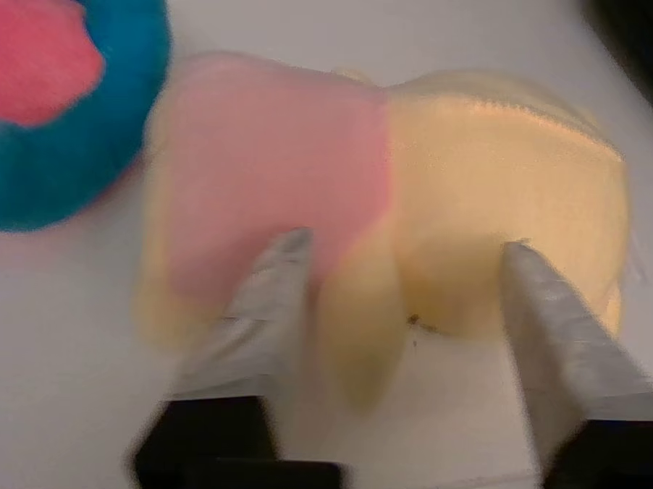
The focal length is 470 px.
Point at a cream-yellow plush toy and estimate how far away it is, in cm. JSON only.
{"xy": [428, 168], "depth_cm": 15.3}
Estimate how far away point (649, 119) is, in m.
0.290
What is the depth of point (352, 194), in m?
0.153
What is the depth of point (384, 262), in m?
0.157
